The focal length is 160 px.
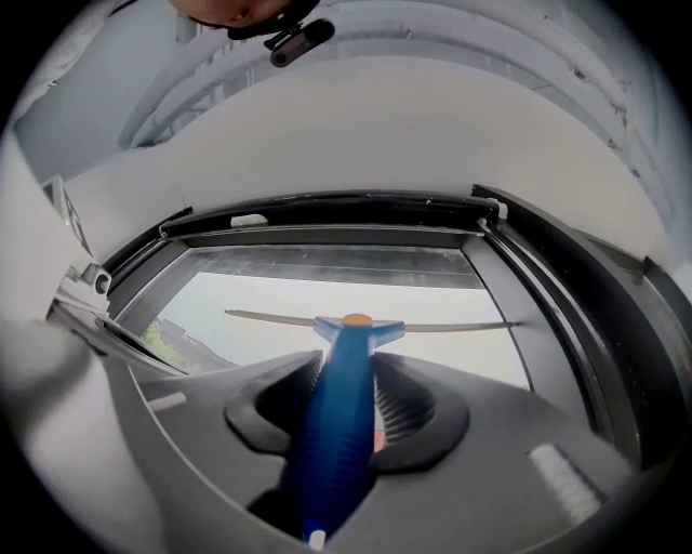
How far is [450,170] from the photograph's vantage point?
0.277 metres

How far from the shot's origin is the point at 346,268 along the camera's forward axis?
27.6 cm

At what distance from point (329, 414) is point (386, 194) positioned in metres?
0.246

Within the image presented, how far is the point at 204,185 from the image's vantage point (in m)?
0.374

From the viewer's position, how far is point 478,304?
0.585 ft

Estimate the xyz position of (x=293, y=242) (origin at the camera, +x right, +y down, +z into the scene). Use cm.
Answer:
(-11.8, -6.6, 34.0)

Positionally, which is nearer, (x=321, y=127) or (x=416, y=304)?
(x=416, y=304)

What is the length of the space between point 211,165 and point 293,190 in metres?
0.279

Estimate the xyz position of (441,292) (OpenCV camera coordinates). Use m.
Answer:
(0.127, 0.026, 0.203)

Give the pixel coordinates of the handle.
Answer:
[337,427]

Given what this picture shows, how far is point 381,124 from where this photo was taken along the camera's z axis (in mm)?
249

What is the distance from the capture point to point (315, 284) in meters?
0.237

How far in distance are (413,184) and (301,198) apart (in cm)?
24.1

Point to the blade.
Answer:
(433, 328)

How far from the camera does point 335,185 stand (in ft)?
1.128

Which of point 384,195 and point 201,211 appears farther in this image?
point 201,211

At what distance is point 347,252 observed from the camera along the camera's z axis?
309 mm
